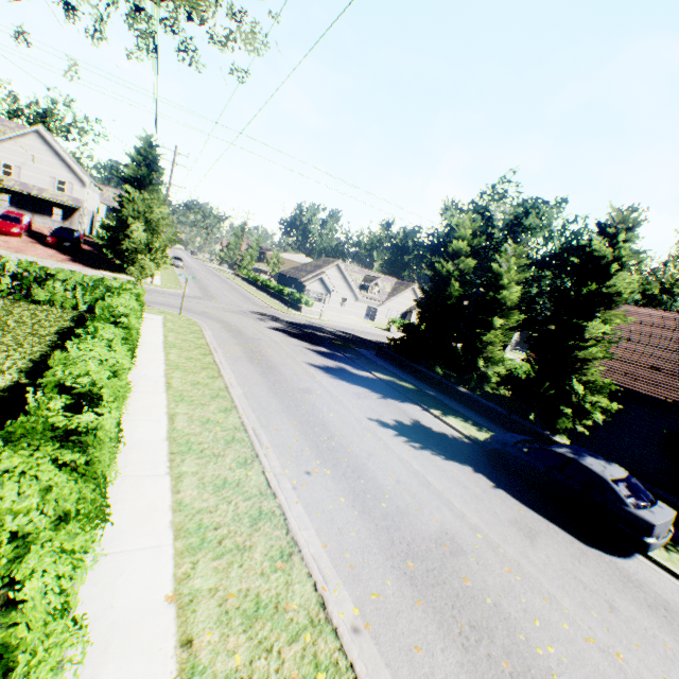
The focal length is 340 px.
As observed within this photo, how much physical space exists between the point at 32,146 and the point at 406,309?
54.2m

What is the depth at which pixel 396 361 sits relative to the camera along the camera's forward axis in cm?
2331

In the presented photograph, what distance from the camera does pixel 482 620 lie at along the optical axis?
18.0ft

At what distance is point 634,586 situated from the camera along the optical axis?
738 cm

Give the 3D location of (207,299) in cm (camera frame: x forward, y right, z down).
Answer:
(3003, -1168, -352)

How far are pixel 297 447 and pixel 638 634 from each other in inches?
299

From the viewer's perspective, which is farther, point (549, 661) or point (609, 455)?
point (609, 455)

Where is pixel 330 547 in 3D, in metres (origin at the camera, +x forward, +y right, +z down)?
(6.11, -0.16, 3.75)

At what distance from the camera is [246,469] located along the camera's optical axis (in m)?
7.49

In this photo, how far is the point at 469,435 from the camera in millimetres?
13633

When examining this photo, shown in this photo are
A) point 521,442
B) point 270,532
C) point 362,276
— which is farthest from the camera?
point 362,276

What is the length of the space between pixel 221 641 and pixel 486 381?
17735 mm

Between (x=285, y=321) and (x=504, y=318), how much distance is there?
57.8ft

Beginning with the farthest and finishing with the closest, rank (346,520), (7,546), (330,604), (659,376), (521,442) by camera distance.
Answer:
1. (659,376)
2. (521,442)
3. (346,520)
4. (330,604)
5. (7,546)

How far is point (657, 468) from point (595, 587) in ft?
35.6

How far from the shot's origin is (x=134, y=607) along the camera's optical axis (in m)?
4.18

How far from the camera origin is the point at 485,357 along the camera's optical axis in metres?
18.7

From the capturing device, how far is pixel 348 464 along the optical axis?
9102 mm

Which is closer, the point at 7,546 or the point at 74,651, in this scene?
the point at 7,546

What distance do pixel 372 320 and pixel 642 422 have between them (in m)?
41.3

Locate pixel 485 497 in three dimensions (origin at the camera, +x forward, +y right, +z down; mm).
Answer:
(9367, 4025, 4347)

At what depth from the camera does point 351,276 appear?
55031 millimetres

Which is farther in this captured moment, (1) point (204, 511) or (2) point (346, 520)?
(2) point (346, 520)
